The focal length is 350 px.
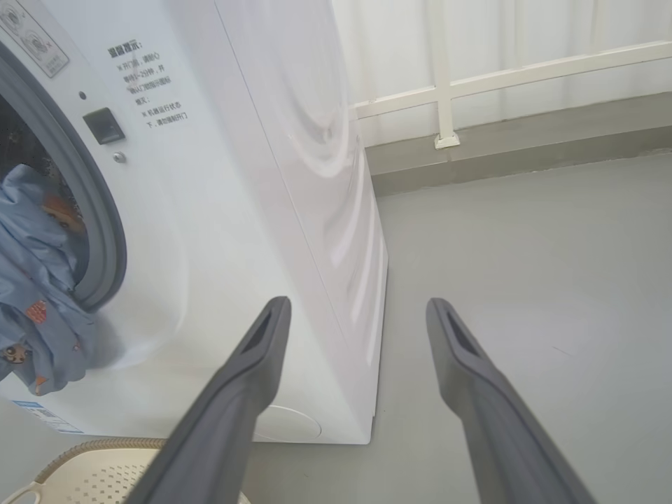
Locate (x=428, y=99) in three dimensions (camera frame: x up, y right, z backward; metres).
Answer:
(0.421, 0.256, -0.991)

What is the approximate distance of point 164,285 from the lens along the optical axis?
1.057 feet

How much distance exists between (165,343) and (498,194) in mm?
808

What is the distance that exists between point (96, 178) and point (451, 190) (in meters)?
0.846

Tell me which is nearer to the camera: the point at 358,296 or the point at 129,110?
the point at 129,110

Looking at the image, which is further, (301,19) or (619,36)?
(619,36)

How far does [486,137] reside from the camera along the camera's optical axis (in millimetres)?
1018

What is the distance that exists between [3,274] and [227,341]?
0.217 metres

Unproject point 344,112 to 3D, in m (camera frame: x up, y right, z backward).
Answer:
(0.198, 0.013, -0.514)

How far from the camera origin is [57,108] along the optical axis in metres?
0.249

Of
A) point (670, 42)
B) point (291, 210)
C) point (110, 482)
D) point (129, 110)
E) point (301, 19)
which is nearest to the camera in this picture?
point (129, 110)

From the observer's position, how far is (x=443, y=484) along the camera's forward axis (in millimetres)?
383

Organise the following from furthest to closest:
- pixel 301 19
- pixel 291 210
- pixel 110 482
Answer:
pixel 110 482 > pixel 301 19 > pixel 291 210

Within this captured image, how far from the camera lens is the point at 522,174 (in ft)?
2.991

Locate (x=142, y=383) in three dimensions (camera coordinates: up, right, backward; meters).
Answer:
(-0.163, -0.239, -0.424)

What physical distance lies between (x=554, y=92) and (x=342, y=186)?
920 millimetres

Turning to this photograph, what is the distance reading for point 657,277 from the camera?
1.743 ft

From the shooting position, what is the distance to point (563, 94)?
3.317ft

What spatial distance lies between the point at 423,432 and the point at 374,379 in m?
0.099

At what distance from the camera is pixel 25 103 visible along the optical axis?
0.814 feet

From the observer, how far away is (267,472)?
45.9 cm

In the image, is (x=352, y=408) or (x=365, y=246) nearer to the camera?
(x=352, y=408)

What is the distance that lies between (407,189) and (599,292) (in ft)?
1.888
